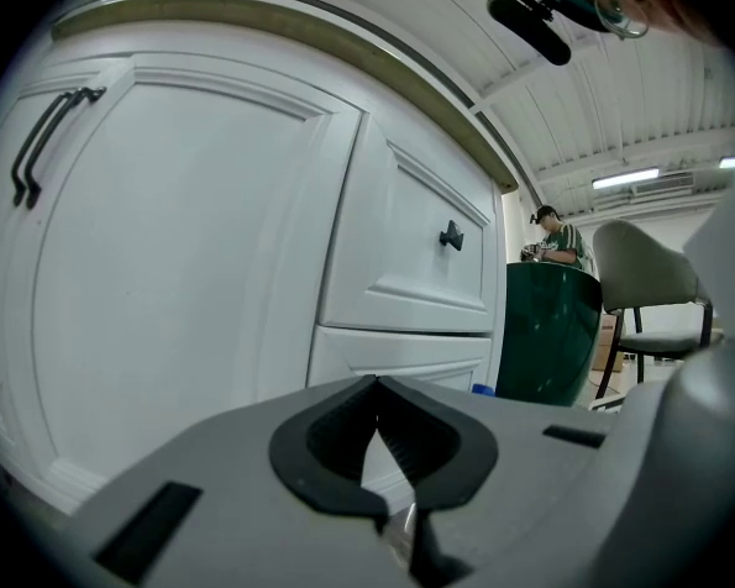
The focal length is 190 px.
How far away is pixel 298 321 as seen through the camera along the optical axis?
12.5 centimetres

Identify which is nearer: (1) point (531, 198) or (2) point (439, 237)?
(2) point (439, 237)

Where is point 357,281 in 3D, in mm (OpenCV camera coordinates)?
(-8, -10, 148)

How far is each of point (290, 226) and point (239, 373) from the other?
0.11 metres

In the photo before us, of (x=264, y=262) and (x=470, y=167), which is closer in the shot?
(x=264, y=262)

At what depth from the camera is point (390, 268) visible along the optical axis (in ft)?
0.56

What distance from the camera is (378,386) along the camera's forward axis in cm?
10.0

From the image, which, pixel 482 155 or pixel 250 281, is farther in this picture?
pixel 482 155

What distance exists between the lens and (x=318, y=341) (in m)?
0.13

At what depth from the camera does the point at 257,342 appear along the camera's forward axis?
0.11 meters

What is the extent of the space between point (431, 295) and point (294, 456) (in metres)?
0.18

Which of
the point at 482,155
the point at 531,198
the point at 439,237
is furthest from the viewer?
the point at 531,198

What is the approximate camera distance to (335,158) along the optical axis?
5.43 inches

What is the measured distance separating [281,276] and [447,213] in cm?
21.8

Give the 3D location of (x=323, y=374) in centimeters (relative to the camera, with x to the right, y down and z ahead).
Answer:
(-3.3, 6.0, 13.2)

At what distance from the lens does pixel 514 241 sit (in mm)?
2099

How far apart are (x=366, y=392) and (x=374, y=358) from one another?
0.200 feet

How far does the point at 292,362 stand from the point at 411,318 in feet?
0.37

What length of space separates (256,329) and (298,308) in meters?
0.03

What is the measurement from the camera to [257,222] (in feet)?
0.38

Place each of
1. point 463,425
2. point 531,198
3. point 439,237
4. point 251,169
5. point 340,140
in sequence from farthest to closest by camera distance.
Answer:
point 531,198 > point 439,237 > point 340,140 > point 251,169 > point 463,425

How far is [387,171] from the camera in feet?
0.54

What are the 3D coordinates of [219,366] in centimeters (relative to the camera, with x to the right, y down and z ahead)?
(-9.8, 4.8, 10.1)
